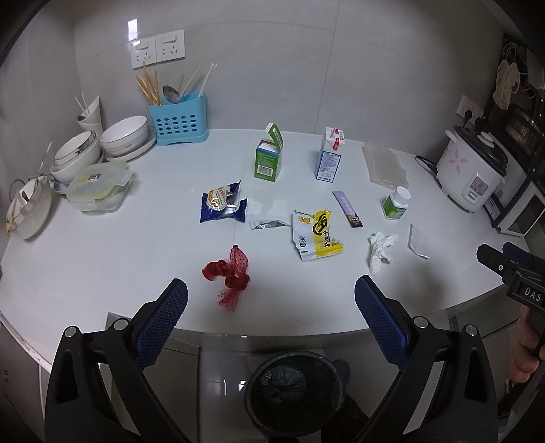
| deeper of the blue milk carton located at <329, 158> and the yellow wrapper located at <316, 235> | The blue milk carton. |
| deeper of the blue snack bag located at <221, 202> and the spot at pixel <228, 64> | The spot at pixel <228, 64>. |
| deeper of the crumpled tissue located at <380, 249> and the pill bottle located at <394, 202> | The pill bottle. |
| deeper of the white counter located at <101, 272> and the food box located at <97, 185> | The food box. |
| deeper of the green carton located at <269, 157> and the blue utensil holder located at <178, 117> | The blue utensil holder. |
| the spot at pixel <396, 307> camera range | 7.4cm. |
